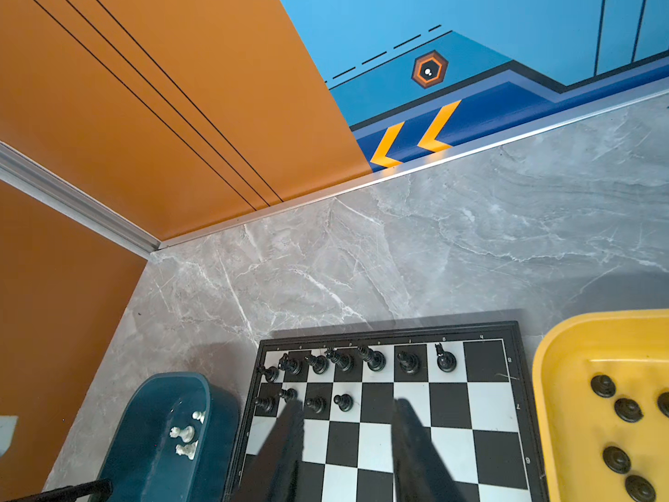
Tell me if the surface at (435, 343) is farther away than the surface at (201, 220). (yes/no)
no
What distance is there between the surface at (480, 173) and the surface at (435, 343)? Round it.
approximately 23 centimeters
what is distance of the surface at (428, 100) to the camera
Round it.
approximately 43 centimeters
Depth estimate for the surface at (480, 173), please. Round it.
approximately 41 centimeters
